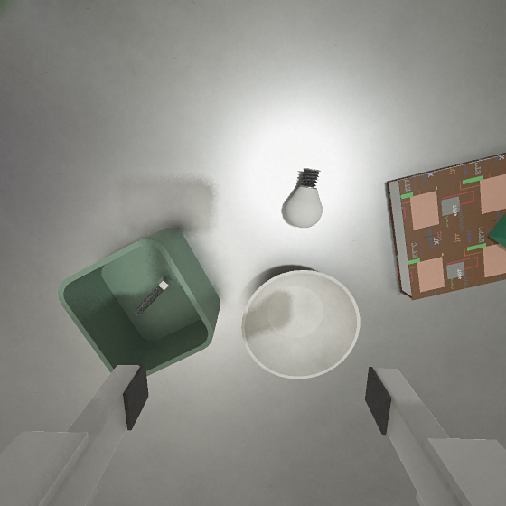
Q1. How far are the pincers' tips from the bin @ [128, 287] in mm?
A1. 208

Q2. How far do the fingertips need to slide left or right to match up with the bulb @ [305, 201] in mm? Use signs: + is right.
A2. +43

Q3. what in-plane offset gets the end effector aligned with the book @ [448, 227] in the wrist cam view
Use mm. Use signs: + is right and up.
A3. [+180, +51]

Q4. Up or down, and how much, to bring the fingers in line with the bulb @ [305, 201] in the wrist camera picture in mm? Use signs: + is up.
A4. +75

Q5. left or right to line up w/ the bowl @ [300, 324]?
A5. right

